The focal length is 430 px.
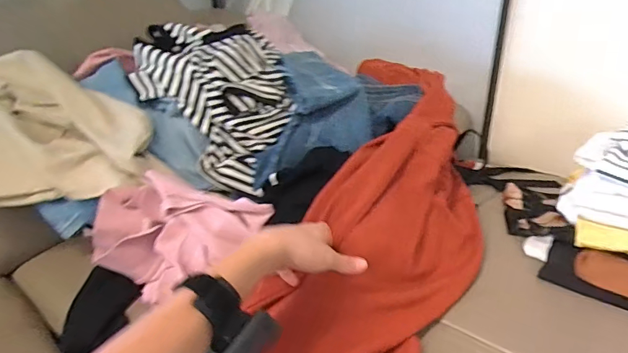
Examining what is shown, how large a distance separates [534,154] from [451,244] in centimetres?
53.3

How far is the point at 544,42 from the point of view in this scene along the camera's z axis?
0.967 m

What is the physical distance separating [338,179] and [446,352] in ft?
0.929

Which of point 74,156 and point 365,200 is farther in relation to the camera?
point 74,156

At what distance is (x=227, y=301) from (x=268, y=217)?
29.4 cm

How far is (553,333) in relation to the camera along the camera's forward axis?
57.3 centimetres

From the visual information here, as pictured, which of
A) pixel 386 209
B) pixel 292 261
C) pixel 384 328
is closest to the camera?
pixel 292 261

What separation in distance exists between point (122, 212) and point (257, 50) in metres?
0.400

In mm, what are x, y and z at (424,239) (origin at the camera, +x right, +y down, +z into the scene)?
(165, 94, 639)

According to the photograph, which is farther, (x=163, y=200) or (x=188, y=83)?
(x=188, y=83)

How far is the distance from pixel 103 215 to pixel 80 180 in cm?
11.6

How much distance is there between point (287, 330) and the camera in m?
0.513

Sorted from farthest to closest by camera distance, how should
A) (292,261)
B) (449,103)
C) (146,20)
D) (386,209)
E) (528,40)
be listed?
(146,20)
(528,40)
(449,103)
(386,209)
(292,261)

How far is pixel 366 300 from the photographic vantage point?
0.555m

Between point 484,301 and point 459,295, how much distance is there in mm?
36

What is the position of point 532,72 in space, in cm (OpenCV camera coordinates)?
(51.1, -24.3, 100.3)

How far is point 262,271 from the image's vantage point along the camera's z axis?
1.384 ft

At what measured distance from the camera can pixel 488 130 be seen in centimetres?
108.6

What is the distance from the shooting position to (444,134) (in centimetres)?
71.5

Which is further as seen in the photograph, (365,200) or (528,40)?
(528,40)

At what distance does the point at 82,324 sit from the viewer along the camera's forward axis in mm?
711

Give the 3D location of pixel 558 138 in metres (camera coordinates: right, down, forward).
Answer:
(0.578, -0.090, 1.012)

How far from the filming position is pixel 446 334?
55.9cm
